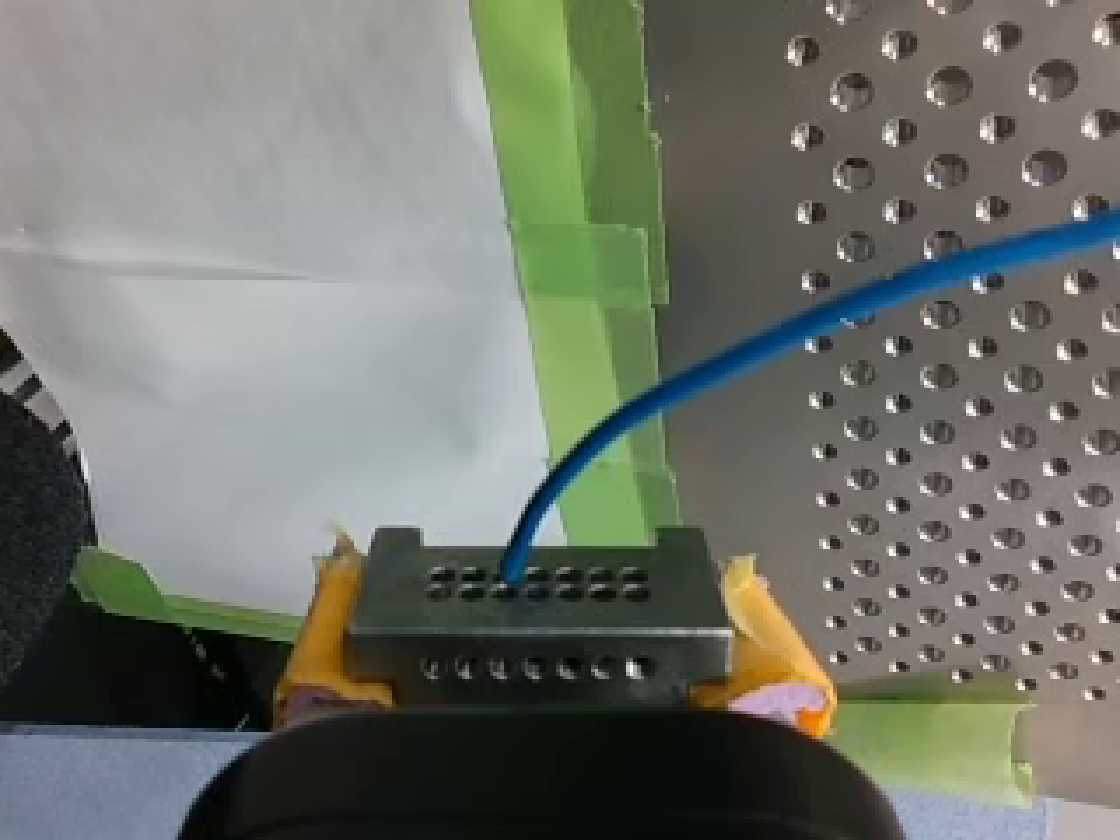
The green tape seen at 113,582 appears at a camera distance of 542 mm.
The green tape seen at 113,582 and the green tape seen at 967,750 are 405 mm apart.
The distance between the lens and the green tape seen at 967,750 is 371 mm.
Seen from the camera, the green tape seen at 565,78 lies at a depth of 257 mm.
